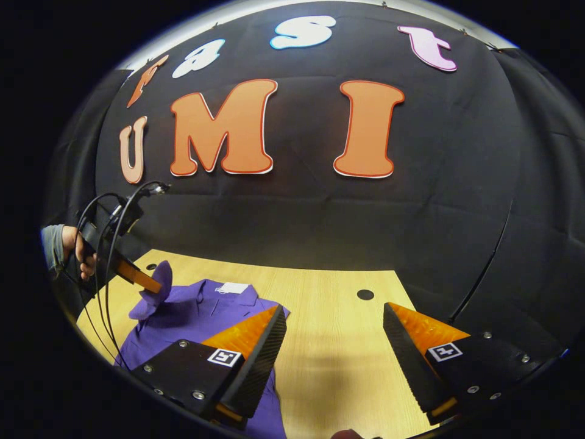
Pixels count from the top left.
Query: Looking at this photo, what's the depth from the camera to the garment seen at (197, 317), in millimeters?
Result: Roughly 411 millimeters.
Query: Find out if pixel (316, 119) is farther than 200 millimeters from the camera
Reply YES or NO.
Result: YES
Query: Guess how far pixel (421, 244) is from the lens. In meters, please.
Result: 0.547 meters.
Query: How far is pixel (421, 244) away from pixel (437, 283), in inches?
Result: They're about 9.1 inches apart.
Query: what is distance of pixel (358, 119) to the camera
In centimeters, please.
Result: About 39.5 centimeters.
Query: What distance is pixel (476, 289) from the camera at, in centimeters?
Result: Looks like 48.2 centimeters.
